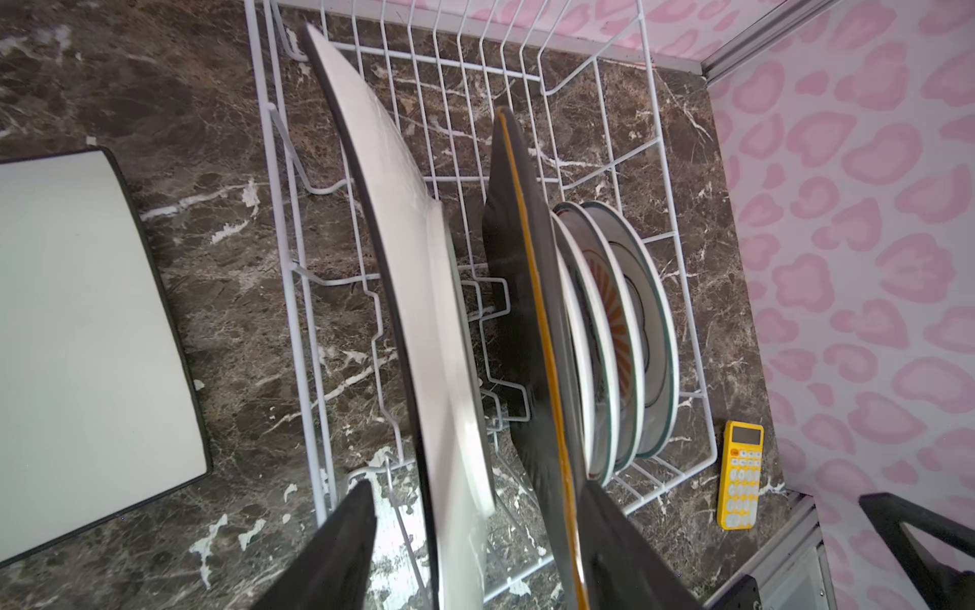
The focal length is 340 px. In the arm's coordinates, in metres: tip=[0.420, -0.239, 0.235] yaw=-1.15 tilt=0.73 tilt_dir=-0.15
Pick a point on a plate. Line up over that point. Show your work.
Plate: pixel (658, 337)
Going straight down, the gripper lands at: (454, 486)
Gap right in the image ≈ 0.141 m
Gap up in the image ≈ 0.045 m
Image right, in the arm's axes = (cos(yaw), sin(yaw)) = (cos(-1.15), sin(-1.15)) = (0.408, -0.913)
Image up, in the arm's axes = (-sin(yaw), cos(yaw)) = (0.913, 0.408)
Move = gap right · image right + gap up · image up = 0.141 · (0.408, -0.913) + 0.045 · (0.913, 0.408) = (0.099, -0.110) m
New position = tip + move = (0.420, -0.239) + (0.099, -0.110) = (0.519, -0.349) m
Length of the move = √(0.099² + (-0.110)²) = 0.148 m
Already lined up (within 0.02 m)? 0.148 ≥ 0.02, so no
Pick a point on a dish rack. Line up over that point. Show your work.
Dish rack: pixel (502, 70)
Going straight down, the gripper lands at: (454, 486)
Gap right in the image ≈ 0.143 m
Gap up in the image ≈ 0.337 m
Image right, in the arm's axes = (cos(yaw), sin(yaw)) = (cos(-1.15), sin(-1.15)) = (0.408, -0.913)
Image up, in the arm's axes = (-sin(yaw), cos(yaw)) = (0.913, 0.408)
Move = gap right · image right + gap up · image up = 0.143 · (0.408, -0.913) + 0.337 · (0.913, 0.408) = (0.366, 0.007) m
New position = tip + move = (0.420, -0.239) + (0.366, 0.007) = (0.786, -0.232) m
Length of the move = √(0.366² + 0.007²) = 0.366 m
Already lined up (within 0.02 m)? 0.366 ≥ 0.02, so no
